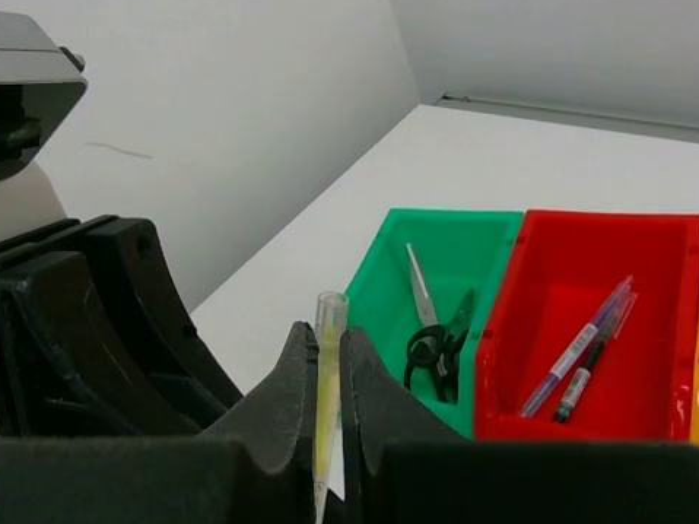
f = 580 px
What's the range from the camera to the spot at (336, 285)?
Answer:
0.575 metres
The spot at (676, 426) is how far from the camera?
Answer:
0.305 metres
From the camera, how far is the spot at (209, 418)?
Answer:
0.168 metres
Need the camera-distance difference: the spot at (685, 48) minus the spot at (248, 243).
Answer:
-0.196 metres
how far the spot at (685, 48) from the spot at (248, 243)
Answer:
0.529 metres
